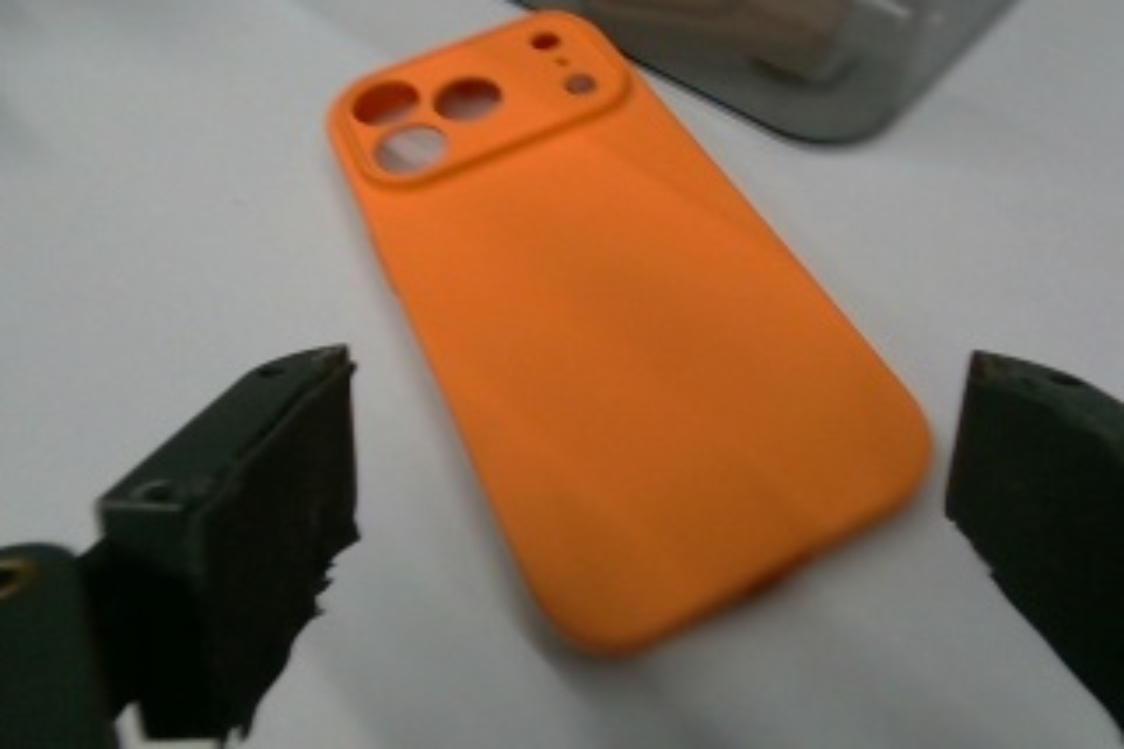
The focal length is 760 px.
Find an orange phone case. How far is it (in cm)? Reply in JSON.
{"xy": [695, 428], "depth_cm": 13.3}
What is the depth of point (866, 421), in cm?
13.2
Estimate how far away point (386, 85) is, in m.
0.19
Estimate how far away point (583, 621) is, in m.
0.12
